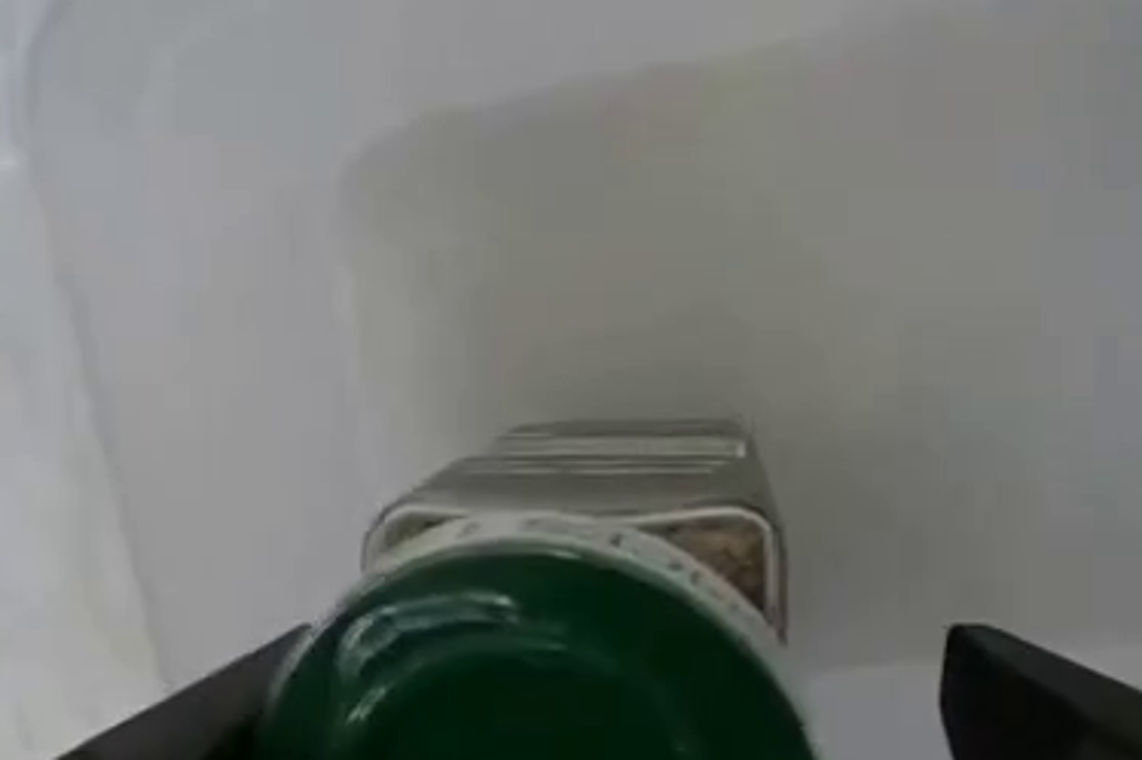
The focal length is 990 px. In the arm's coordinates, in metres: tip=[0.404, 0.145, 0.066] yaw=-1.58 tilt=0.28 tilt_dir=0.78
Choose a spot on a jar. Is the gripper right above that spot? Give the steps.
Jar: at (554, 746)
Where the gripper would land: (653, 676)
Gap right in the picture ~ -0.003 m
Gap up in the picture ~ 0.007 m, after correcting for the viewing angle (in raw pixels, the point is below the landing spot)
Picture right, in the arm's axes = (cos(yaw), sin(yaw)) = (cos(-1.58), sin(-1.58)) = (-0.009, -1.000)
Picture up, in the arm's axes = (-sin(yaw), cos(yaw)) = (1.000, -0.009)
Move = gap right * picture right + gap up * picture up = -0.003 * (-0.009, -1.000) + 0.007 * (1.000, -0.009) = (0.007, 0.003) m
New position = tip + move = (0.404, 0.145) + (0.007, 0.003) = (0.411, 0.148) m
Distance to move = sqrt(0.007**2 + 0.003**2) = 0.008 m
Lined up (within 0.02 m)? 0.008 < 0.02, so yes
